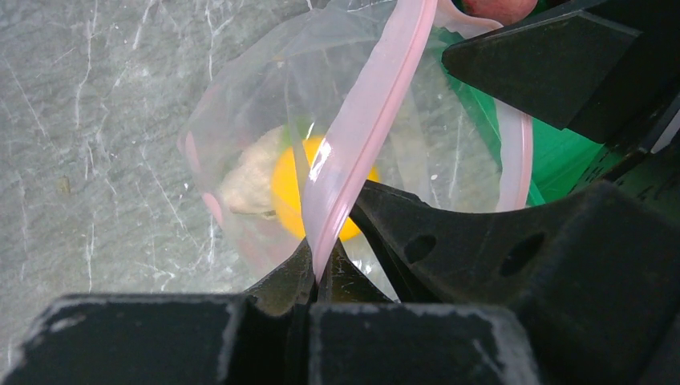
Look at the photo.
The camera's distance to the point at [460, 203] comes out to 42.5 cm.
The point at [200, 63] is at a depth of 37.2 cm.
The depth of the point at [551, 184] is 42.8 cm.
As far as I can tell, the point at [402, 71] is 10.5 cm from the camera.
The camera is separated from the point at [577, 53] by 12.2 cm.
